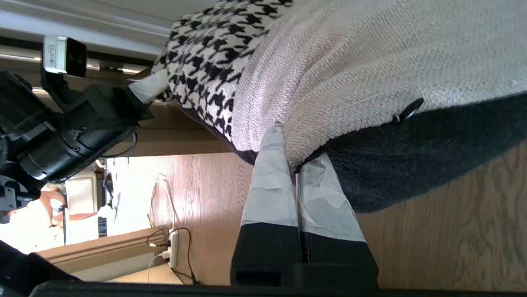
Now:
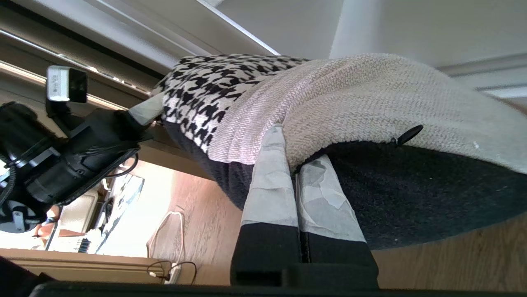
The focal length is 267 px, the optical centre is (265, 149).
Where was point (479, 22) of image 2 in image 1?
out of view
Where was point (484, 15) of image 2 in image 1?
out of view
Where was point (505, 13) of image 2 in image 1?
out of view
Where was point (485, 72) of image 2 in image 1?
out of view
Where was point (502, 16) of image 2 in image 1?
out of view
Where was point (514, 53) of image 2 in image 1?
out of view
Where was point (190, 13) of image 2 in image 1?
out of view
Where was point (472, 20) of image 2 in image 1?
out of view
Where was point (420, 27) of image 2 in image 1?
out of view
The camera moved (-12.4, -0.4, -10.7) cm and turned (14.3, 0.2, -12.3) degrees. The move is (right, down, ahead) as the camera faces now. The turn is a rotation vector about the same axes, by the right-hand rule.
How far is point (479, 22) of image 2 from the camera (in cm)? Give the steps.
Same point in image 1: out of view, so can't triangulate
Depth ≈ 55.6 cm
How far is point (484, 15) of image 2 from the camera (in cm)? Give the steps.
Same point in image 1: out of view, so can't triangulate
Depth ≈ 55.0 cm
